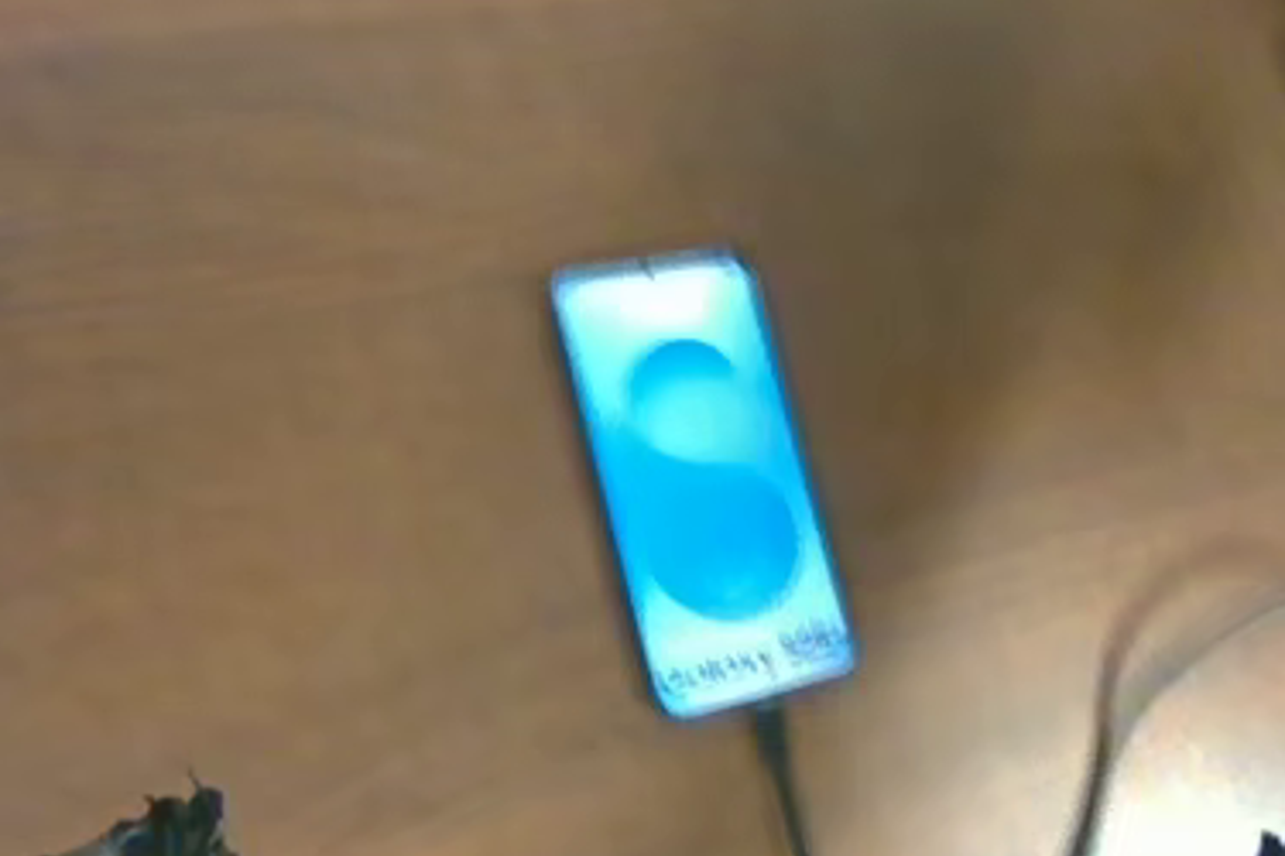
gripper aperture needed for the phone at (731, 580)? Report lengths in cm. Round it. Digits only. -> 7
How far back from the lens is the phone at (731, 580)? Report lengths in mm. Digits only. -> 388
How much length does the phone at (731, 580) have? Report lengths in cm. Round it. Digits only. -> 16
